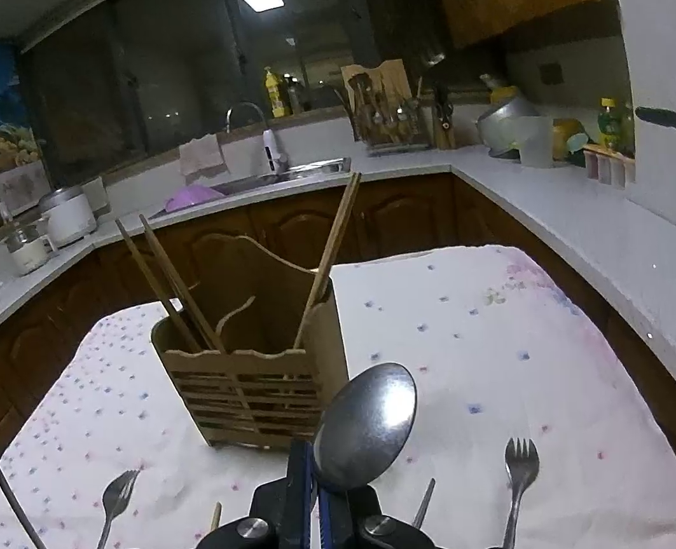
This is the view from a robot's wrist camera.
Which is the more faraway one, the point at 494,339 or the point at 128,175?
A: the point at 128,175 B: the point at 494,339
A
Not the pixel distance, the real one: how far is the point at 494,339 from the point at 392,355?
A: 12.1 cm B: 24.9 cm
A
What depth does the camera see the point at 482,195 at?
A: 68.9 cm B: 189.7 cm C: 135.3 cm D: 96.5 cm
D
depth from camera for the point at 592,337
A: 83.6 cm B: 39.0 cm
B
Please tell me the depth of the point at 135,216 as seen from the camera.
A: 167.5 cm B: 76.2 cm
A
